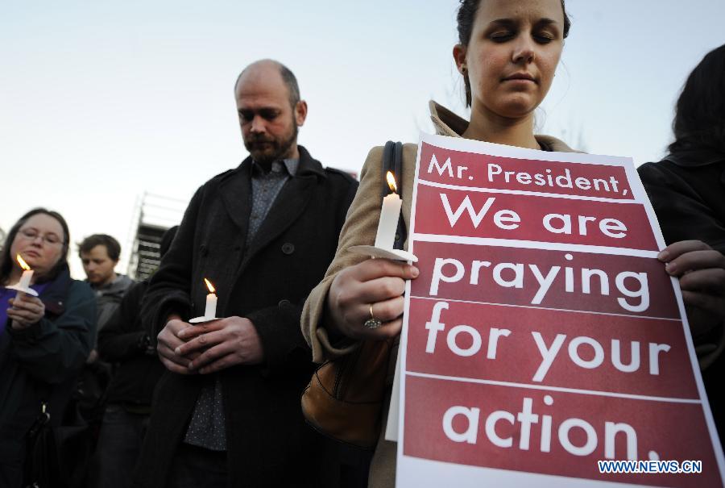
The real-world width of the lit candle held in hand at [389, 216] is close to 0.02 m.
In the real world, the longest dimension of the eyeglasses at [43, 237] is about 0.14 m.
The z-distance from the camera to the eyeglasses at [43, 237] is 2.63 m.
From the camera's viewpoint, the farther of the coat collar at [461, 124] and the lit candle held in hand at [389, 216] is the coat collar.
